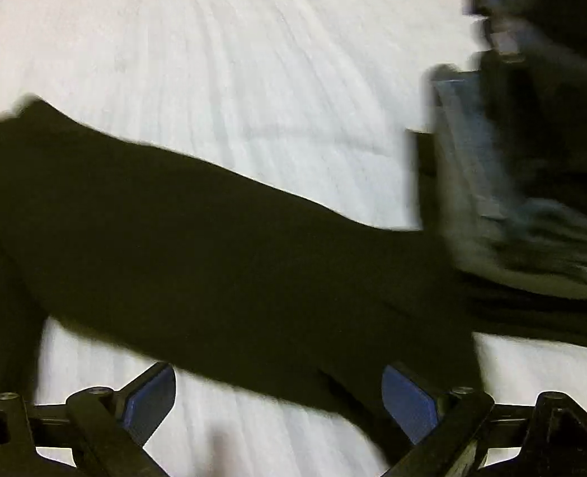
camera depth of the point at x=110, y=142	35.5 cm
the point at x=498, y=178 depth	26.1 cm
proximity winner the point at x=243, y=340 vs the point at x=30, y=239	the point at x=243, y=340
